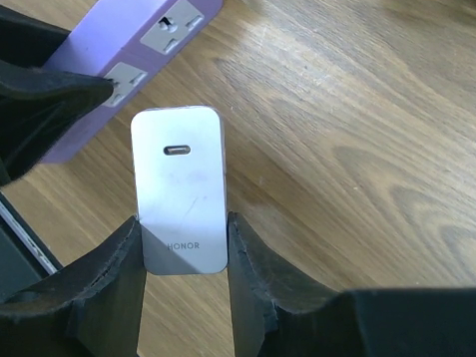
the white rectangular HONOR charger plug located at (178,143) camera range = 12.8 cm
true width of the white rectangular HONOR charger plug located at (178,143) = 2.9 cm
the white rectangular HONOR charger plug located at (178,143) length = 5.5 cm
